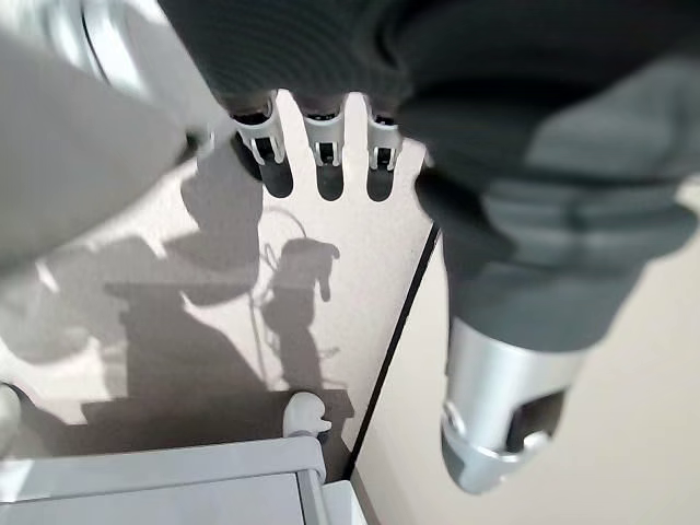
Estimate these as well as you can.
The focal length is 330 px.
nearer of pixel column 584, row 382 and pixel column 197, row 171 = pixel column 584, row 382
